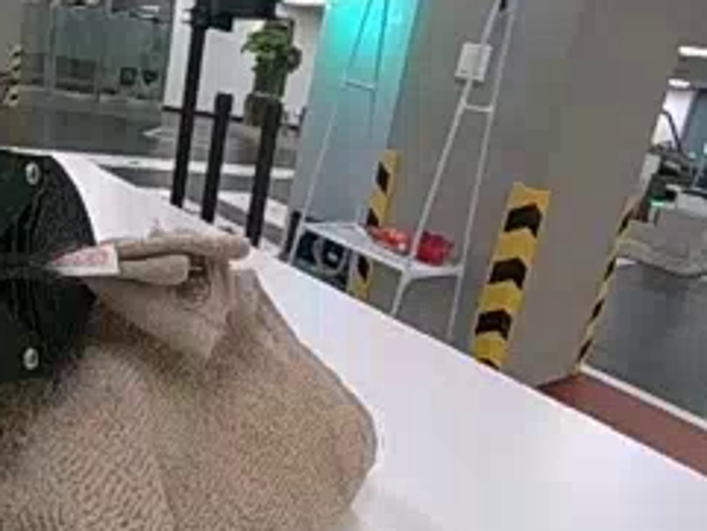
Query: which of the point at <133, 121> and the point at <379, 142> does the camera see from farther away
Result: the point at <133, 121>
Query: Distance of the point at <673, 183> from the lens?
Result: 7.98m
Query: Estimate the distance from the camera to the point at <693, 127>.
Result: 8.48m
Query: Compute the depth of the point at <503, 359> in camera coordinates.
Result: 2.35m
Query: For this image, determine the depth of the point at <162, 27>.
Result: 6.77m
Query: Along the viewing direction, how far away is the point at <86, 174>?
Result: 0.82m
